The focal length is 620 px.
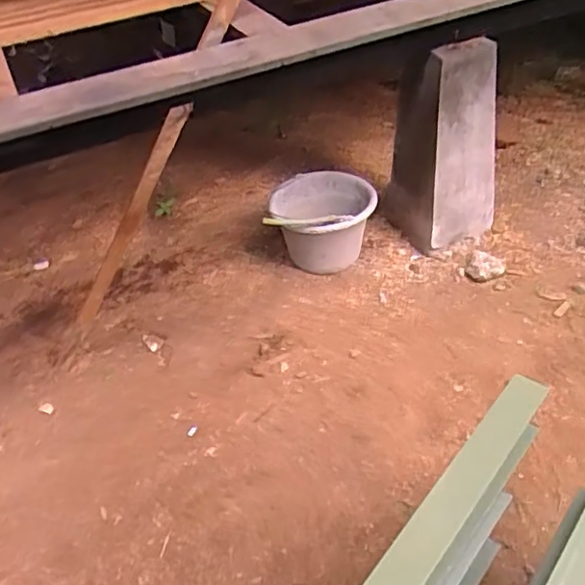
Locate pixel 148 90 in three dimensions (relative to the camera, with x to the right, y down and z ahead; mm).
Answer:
(-242, -339, 1036)

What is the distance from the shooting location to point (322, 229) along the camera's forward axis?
1.591m

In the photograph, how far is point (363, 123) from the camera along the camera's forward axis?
2619 millimetres

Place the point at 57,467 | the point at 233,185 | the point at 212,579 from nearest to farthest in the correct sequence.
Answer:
the point at 212,579 → the point at 57,467 → the point at 233,185

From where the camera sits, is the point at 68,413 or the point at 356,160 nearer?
the point at 68,413

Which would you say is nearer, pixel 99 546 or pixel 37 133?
pixel 37 133

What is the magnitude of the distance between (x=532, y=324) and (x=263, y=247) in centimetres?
78.7

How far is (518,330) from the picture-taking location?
1.548m

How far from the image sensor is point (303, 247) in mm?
1711

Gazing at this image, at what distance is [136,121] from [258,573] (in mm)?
841

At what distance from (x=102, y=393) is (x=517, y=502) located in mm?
940

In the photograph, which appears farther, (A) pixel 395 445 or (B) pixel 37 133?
(A) pixel 395 445

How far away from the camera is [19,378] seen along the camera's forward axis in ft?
4.961

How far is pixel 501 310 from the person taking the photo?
1.596 meters

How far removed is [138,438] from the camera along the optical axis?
1.344 m

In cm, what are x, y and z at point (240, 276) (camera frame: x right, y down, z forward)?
(-14.6, -4.4, 171.4)

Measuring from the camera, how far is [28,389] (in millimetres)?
1483

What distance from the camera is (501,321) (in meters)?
1.570

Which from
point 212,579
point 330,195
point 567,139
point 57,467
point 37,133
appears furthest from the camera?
point 567,139

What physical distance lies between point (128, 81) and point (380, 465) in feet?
2.859

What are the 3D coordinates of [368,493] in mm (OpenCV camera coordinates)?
(151, 396, 1214)

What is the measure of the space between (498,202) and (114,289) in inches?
48.50

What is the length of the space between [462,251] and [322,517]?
0.925 m
